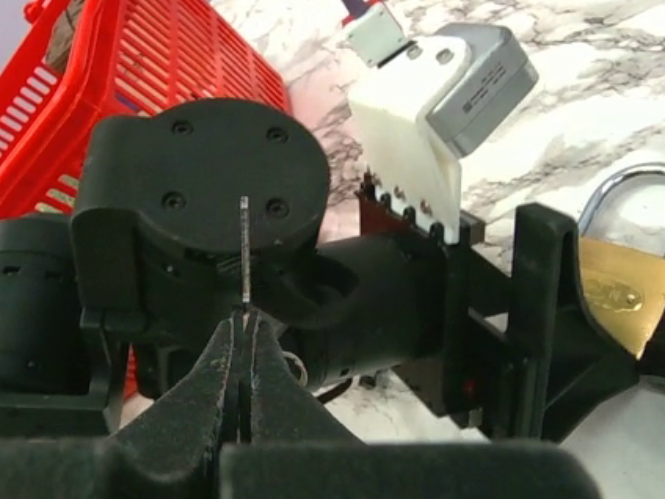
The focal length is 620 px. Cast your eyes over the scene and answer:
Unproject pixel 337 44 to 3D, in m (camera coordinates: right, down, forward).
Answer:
(0.005, -0.206, 0.625)

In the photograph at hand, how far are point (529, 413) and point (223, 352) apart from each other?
15.3 centimetres

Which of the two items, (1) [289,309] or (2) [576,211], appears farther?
(2) [576,211]

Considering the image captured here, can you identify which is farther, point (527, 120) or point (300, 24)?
point (300, 24)

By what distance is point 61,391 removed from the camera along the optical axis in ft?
0.640

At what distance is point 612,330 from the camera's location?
301 millimetres

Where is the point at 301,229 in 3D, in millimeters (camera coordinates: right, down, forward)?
(-8, -5, 159)

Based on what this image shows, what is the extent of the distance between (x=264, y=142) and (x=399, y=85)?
0.226ft

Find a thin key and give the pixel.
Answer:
[245, 256]

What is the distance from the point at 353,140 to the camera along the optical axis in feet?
1.765

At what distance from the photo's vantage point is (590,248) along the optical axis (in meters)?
0.327

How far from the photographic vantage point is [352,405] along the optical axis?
0.415m

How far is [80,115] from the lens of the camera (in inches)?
13.11

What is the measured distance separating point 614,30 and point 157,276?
35.0 centimetres

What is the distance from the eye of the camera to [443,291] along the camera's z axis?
235mm

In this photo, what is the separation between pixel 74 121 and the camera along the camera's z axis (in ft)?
1.094

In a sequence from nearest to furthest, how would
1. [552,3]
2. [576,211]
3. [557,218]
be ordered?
1. [557,218]
2. [576,211]
3. [552,3]

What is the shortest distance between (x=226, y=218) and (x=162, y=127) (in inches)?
1.40
